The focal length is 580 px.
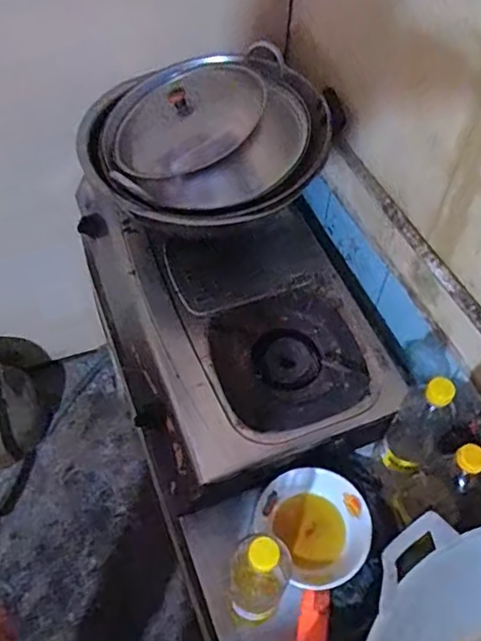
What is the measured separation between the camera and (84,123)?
1052mm

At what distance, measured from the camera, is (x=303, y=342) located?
2.955 ft

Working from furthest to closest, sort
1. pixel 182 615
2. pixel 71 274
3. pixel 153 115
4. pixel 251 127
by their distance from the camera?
pixel 71 274 > pixel 182 615 > pixel 153 115 > pixel 251 127

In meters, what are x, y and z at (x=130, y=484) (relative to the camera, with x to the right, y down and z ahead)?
(-0.266, 0.398, 1.439)

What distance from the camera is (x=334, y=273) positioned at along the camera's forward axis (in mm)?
968

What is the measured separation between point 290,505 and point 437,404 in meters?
0.27

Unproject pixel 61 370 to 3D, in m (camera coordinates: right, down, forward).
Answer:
(-0.463, 0.127, 1.527)

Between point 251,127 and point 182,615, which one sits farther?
point 182,615

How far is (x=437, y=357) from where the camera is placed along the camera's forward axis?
0.91 metres

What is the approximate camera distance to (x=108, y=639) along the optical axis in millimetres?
1274

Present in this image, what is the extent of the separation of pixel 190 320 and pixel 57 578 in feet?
2.60

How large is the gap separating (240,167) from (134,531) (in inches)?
35.90

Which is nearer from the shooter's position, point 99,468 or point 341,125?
point 341,125

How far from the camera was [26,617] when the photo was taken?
1.28m

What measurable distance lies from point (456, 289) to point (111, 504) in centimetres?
99.1

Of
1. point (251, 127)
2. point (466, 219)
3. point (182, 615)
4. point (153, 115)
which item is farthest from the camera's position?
point (182, 615)

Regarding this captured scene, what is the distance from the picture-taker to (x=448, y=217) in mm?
810

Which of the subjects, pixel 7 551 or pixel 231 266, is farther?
pixel 7 551

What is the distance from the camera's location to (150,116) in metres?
0.98

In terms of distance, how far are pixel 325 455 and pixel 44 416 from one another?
88.0 centimetres

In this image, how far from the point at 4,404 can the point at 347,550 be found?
34.87 inches

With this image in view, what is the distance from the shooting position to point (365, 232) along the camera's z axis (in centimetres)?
104.1

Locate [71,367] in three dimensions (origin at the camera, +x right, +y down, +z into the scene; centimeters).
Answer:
(-43.9, 12.2, 153.9)
